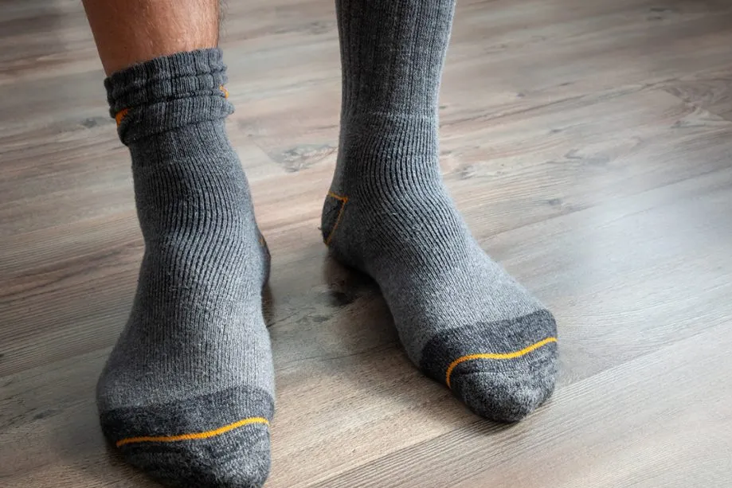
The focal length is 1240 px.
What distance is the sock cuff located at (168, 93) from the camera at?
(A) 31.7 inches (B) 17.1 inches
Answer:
(A)
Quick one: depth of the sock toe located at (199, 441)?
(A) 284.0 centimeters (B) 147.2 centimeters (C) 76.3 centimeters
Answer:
(C)
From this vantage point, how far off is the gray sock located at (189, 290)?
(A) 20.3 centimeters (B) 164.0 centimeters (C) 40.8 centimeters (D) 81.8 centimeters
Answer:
(D)
